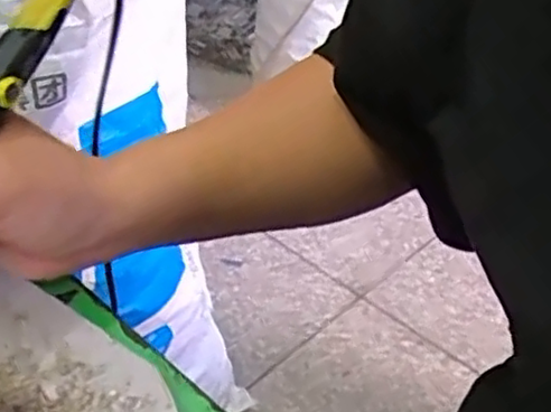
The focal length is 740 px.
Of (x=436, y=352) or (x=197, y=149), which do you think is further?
(x=436, y=352)

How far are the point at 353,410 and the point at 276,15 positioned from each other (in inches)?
31.92

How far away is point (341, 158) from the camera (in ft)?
1.207

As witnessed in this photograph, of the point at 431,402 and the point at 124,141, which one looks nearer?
the point at 124,141

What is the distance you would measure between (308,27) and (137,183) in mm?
1286

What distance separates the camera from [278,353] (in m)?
1.201

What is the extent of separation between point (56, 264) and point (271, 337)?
0.957 metres

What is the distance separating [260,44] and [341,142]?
142.3 centimetres

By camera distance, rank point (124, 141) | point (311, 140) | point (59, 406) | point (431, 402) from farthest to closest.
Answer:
point (431, 402) > point (124, 141) > point (311, 140) > point (59, 406)

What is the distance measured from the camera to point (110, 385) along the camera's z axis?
276mm

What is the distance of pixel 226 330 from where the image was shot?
1.245 m

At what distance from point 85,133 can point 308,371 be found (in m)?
0.667

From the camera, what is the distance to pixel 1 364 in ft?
0.918

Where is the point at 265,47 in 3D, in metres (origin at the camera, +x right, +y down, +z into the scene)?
(-0.023, -0.376, 1.736)

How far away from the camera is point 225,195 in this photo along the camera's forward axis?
0.340 metres

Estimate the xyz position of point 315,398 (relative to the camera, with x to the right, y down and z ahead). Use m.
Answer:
(0.059, 0.288, 1.146)

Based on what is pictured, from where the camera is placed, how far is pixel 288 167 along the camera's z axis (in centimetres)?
35.5

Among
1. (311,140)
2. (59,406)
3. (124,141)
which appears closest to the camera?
(59,406)

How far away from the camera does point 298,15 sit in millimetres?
1519

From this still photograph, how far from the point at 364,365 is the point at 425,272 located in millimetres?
243

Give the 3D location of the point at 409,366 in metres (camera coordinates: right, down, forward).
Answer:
(0.211, 0.253, 1.206)

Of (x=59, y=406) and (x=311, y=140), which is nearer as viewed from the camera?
(x=59, y=406)

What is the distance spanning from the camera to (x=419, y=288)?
4.427ft
